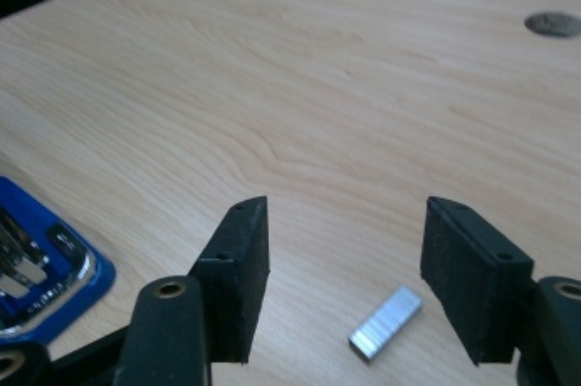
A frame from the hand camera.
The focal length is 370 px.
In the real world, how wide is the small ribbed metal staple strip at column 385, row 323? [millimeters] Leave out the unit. 12
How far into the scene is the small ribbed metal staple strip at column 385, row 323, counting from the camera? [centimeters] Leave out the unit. 15.8
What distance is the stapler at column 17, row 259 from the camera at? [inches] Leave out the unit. 6.7
